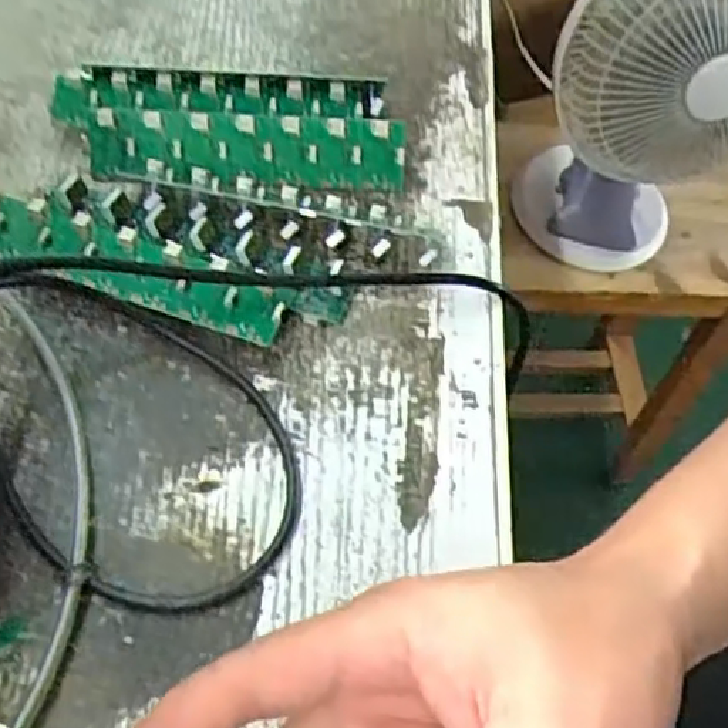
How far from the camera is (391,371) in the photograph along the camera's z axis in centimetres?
37.1

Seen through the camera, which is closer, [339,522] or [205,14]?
[339,522]

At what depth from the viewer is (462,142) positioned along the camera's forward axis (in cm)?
45.0

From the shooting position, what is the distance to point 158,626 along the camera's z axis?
0.304 m

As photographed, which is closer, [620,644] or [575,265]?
[620,644]

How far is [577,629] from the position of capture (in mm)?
225

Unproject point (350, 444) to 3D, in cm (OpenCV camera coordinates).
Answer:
(-0.5, 3.1, 35.1)

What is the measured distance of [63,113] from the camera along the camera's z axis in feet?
1.353

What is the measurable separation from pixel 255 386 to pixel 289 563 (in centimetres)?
7.6

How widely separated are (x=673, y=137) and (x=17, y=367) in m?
0.520

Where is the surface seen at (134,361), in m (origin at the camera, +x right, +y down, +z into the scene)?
(-0.090, -0.001, 0.364)

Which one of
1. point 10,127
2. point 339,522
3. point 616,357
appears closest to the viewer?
point 339,522

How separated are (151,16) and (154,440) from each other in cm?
25.0

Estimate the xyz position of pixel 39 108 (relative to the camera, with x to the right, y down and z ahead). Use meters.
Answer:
(-0.150, -0.117, 0.436)

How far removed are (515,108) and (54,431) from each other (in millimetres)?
889

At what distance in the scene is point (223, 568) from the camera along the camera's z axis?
31.7cm

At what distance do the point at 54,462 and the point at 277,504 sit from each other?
0.081 metres

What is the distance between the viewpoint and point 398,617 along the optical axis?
22.9cm

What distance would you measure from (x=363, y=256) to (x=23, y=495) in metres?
0.170

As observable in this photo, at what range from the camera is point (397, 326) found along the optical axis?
38.4 centimetres

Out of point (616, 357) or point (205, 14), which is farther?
point (616, 357)

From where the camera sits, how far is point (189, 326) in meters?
0.362

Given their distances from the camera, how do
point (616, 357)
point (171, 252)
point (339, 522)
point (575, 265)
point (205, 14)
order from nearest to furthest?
point (339, 522), point (171, 252), point (205, 14), point (575, 265), point (616, 357)
